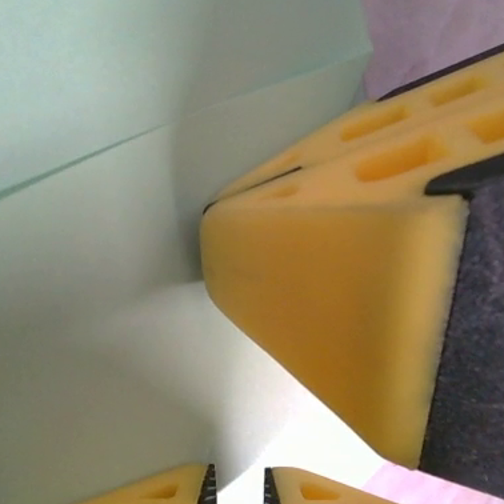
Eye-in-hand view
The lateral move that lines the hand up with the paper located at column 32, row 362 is 2.7 centimeters to the left.
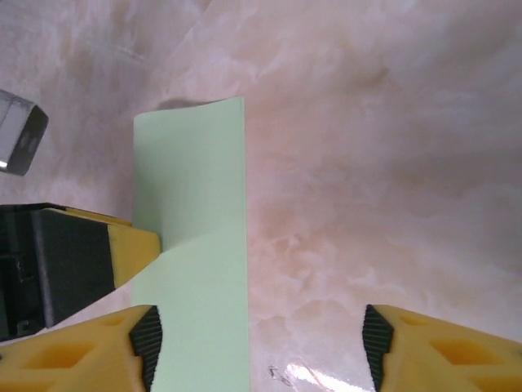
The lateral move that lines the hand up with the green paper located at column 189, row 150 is 4.9 centimeters to the left.
